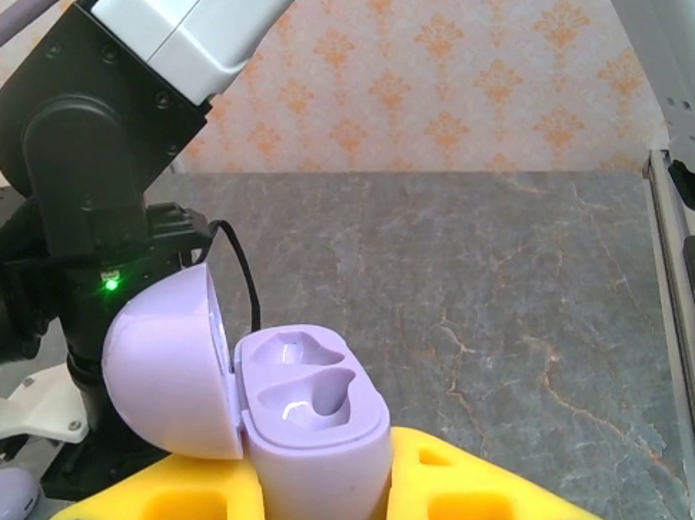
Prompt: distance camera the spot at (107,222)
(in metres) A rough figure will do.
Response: Seen from the camera, the spot at (107,222) lies at a depth of 0.20 m.

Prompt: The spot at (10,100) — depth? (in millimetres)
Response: From the lens, the spot at (10,100) is about 177 mm away.

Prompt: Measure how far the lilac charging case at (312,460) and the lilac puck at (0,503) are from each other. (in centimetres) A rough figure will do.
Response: Measured point to point, the lilac charging case at (312,460) and the lilac puck at (0,503) are 39 cm apart.

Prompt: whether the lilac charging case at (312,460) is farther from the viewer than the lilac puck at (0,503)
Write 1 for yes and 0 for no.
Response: 0

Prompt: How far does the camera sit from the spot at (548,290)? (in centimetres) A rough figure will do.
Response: From the lens, the spot at (548,290) is about 49 cm away.

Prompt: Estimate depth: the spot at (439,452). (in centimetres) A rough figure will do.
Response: The estimated depth of the spot at (439,452) from the camera is 8 cm.

